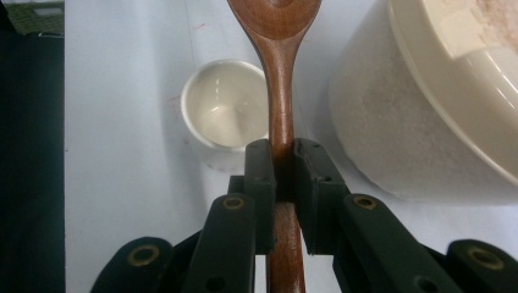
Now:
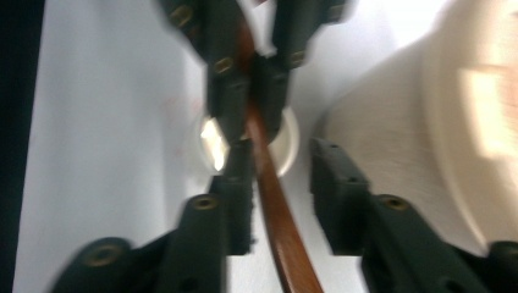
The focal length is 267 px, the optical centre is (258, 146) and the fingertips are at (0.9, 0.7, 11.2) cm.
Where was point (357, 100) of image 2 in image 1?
[348, 54]
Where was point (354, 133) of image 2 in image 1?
[349, 87]
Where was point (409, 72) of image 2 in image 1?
[381, 19]
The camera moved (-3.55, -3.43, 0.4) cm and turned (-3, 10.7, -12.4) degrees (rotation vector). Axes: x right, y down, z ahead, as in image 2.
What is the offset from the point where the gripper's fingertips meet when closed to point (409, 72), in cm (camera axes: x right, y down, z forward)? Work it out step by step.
Match in image 1: (381, 19)
Lens distortion: small
Without the rotation = (381, 19) rotated by (3, -10.7, 12.4) degrees = (351, 35)
Disparity in x = 351 - 409 = -58 px
Pixels from centre = 351 - 258 = 93 px
Depth = (focal length · move right - pixels from centre · move ahead) / disparity = (267 · (-3.55) - 93 · 0.4) / (-58) = (-947.85 - 37.2) / (-58) = -985.05 / (-58) = 17.0 cm
Right of the camera = (x - centre x) · depth / focal length = (409 - 258) · 17.0 / 267 = 9.6 cm
Down from the camera = (y - centre y) · depth / focal length = (72 - 146) · 17.0 / 267 = -4.7 cm
Offset = (right, down, depth) - fingertips = (9.6, -4.7, 17.0) - (0.9, 0.7, 11.2) = (8.7, -5.4, 5.8) cm
Between the fingers? no
